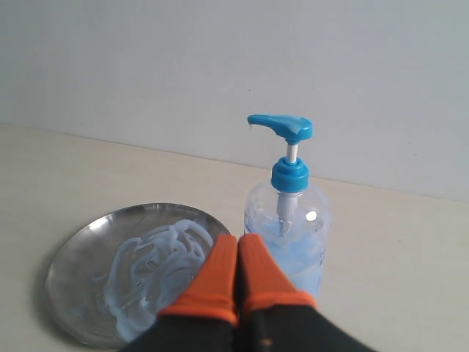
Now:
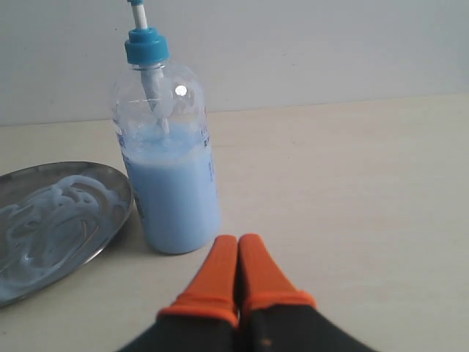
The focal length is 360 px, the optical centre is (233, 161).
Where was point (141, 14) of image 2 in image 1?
[293, 151]
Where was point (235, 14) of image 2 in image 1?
[366, 98]
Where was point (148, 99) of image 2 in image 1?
[280, 220]
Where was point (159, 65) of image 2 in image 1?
[297, 194]
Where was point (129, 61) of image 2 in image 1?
[272, 185]
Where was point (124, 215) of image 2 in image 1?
hidden
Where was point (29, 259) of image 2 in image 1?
[146, 303]
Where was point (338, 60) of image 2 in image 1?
[466, 160]
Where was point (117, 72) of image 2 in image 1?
[240, 125]
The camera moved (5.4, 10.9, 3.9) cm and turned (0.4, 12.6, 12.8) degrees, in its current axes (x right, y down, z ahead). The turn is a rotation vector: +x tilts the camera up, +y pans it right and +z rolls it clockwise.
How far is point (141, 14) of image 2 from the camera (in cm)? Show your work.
In image 1: (293, 151)
Lens distortion: small
Corrected for the turn = (293, 151) rotated by (-0.4, -12.6, -12.8) degrees = (211, 149)
Shift in y = 149 − 14 = 135 px
Pixels from centre = 149 − 161 = -12 px
Depth = (focal length × move down − pixels from centre × move ahead) / shift = (360 × 10.9 − (-12) × 3.9) / 135 = (3924 − (-46.8)) / 135 = 3970.8 / 135 = 29.4 cm
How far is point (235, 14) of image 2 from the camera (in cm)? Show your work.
In image 1: (366, 98)
Lens distortion: small
Corrected for the turn = (366, 98) rotated by (-0.4, -12.6, -12.8) degrees = (266, 86)
Shift in y = 86 − 14 = 72 px
Pixels from centre = 86 − 161 = -75 px
Depth = (focal length × move down − pixels from centre × move ahead) / shift = (360 × 10.9 − (-75) × 3.9) / 72 = (3924 − (-292.5)) / 72 = 4216.5 / 72 = 58.6 cm
